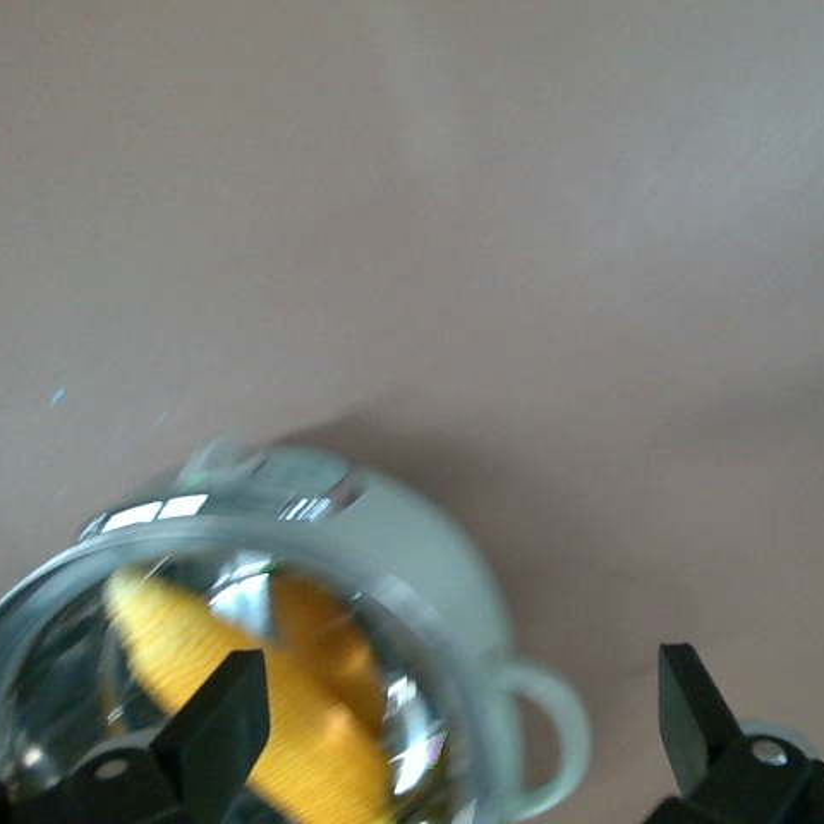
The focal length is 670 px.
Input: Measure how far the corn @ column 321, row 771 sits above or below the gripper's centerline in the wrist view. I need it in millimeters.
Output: down by 114 millimetres
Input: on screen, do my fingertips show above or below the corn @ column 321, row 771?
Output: above
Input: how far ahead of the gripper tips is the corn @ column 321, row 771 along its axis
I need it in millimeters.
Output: roughly 118 millimetres
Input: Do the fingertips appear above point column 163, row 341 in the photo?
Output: no
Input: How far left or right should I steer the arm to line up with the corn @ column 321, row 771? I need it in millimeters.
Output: left by 72 millimetres
